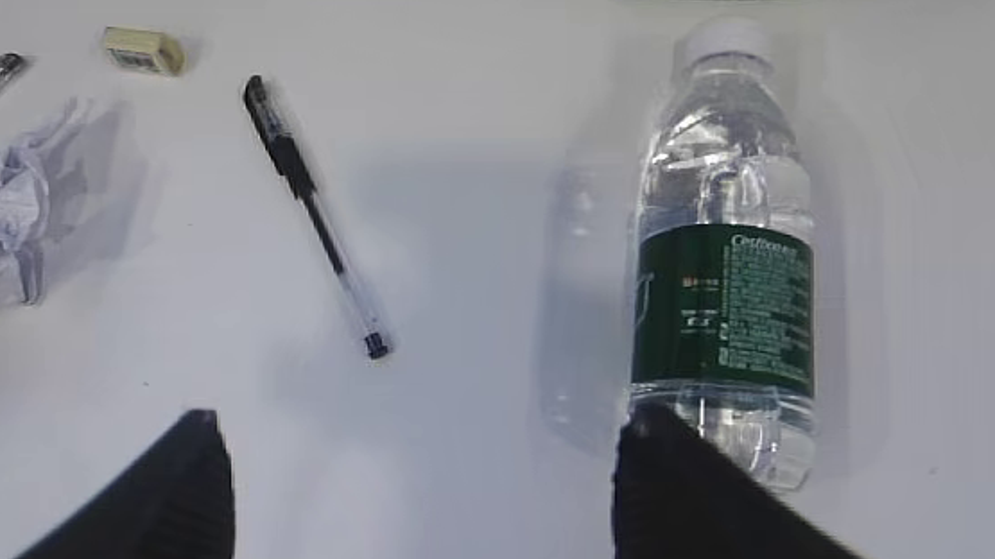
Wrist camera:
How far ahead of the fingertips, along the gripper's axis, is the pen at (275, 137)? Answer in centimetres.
Approx. 29.3 centimetres.
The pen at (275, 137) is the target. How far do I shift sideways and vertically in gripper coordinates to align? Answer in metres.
You'd move 0.059 metres left and 0.048 metres down.
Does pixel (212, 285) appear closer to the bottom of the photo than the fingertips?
No.
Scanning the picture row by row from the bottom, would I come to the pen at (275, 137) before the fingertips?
No.
